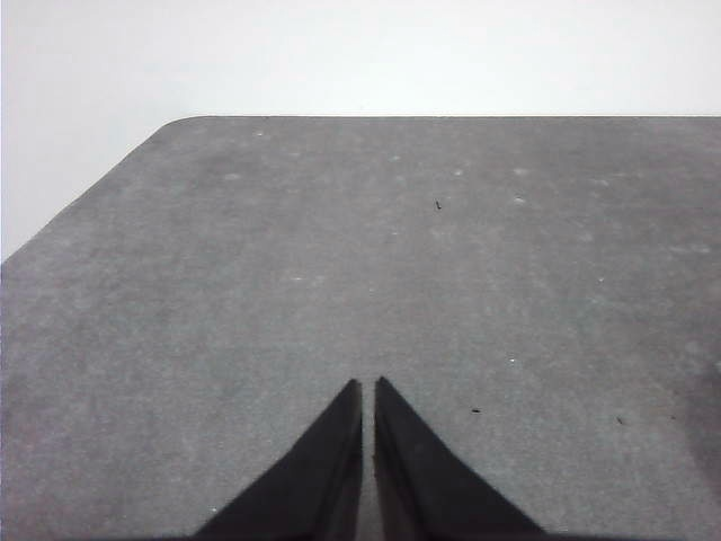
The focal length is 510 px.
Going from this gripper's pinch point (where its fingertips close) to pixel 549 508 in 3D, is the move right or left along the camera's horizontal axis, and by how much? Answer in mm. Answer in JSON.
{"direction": "right", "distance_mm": 77}

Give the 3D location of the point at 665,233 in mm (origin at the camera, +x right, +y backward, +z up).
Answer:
(247, -429, 31)

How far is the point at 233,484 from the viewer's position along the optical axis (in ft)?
0.77

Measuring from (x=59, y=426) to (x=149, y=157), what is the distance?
1.296ft

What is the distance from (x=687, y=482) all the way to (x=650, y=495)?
2.1cm

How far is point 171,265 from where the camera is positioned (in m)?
0.39

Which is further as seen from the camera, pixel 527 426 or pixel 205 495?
pixel 527 426

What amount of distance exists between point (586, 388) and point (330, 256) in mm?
206

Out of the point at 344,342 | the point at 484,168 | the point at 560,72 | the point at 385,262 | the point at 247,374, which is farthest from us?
the point at 560,72

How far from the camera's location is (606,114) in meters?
0.70

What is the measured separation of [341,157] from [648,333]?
370 millimetres

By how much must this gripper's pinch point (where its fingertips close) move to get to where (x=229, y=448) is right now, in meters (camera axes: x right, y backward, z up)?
(-0.069, -0.128, -0.057)

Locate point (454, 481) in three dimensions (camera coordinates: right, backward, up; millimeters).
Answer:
(13, -78, -32)

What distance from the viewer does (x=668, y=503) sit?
0.739 ft

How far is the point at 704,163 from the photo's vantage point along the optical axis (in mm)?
556

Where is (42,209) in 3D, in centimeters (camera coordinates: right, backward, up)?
(-49.3, -77.6, 9.4)

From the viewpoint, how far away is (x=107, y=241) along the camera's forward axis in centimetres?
42.2

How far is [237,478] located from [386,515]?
154mm

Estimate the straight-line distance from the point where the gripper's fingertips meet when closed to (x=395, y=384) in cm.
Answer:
16.7

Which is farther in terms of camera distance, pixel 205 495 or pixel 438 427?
pixel 438 427

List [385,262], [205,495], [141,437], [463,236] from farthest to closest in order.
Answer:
1. [463,236]
2. [385,262]
3. [141,437]
4. [205,495]

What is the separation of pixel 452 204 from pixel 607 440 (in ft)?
0.88

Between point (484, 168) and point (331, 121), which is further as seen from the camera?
point (331, 121)

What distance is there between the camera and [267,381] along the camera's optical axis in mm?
288

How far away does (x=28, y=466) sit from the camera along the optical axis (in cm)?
24.3

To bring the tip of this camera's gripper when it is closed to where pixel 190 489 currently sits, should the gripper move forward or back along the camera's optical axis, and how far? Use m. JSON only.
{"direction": "forward", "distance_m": 0.109}

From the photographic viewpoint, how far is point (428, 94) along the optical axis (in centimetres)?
68.9
